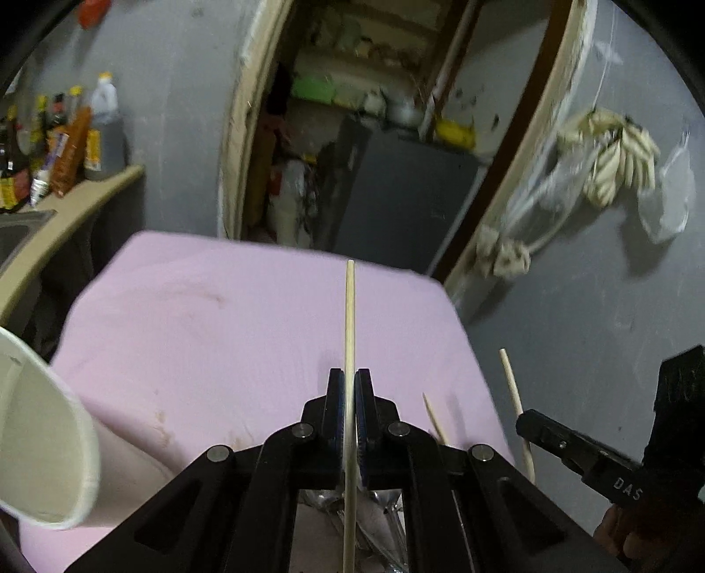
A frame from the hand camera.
Checking: how far is the spot at (531, 415) from my camera right now? Round it.
0.13 m
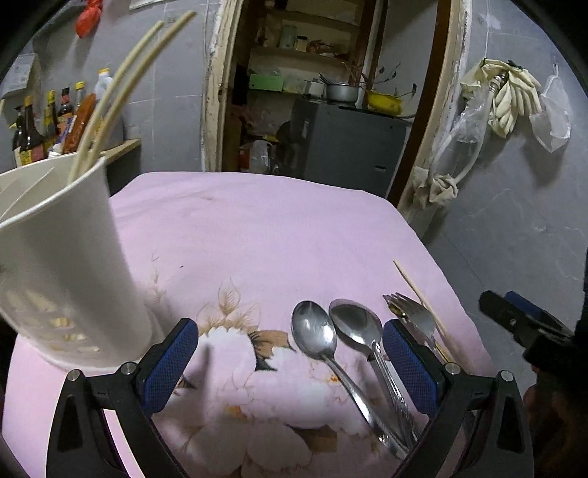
Checking: how far is the spot at (196, 261) from my camera right now? Round it.
0.19 m
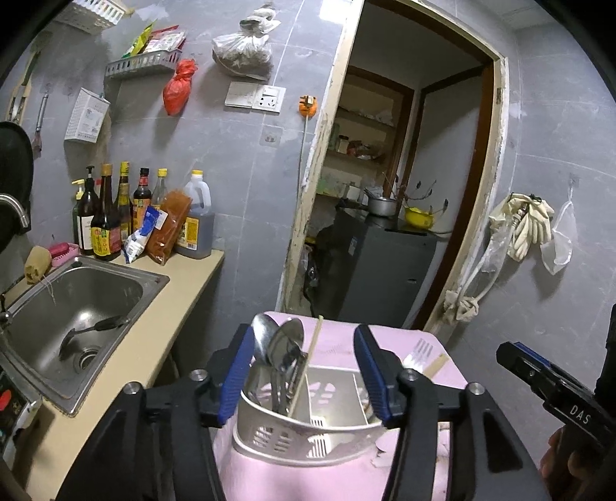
Checking: how far is the spot at (296, 464) from my camera right now? Round it.
0.22 m
